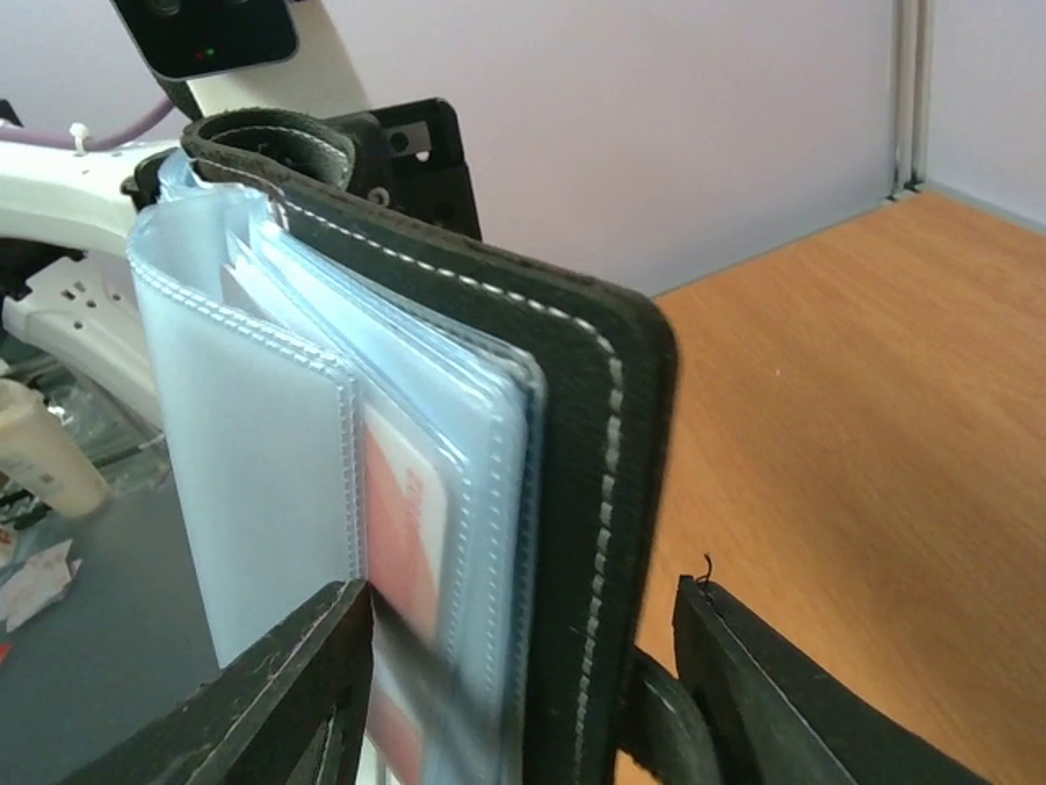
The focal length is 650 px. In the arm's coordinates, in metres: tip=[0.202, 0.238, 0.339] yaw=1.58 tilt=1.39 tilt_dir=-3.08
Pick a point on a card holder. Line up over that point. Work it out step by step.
Card holder: pixel (600, 342)
Where the gripper would land: (522, 615)
Offset right in the picture ≈ 0.021 m
Offset up in the picture ≈ -0.010 m, ignoring height (the point only appears above the landing spot because of the viewpoint)
Picture right, in the arm's axes = (cos(yaw), sin(yaw)) = (cos(1.58), sin(1.58)) = (-0.009, 1.000)
Picture up, in the arm's axes = (-sin(yaw), cos(yaw)) = (-1.000, -0.009)
Move = offset right * picture right + offset up * picture up = 0.021 * (-0.009, 1.000) + (-0.010) * (-1.000, -0.009) = (0.010, 0.021) m
Goal = tip + move = (0.202, 0.238) + (0.010, 0.021) = (0.212, 0.259) m
Distance to move = sqrt(0.010^2 + 0.021^2) = 0.023 m
Already lined up (within 0.02 m)? 0.023 >= 0.02, so no
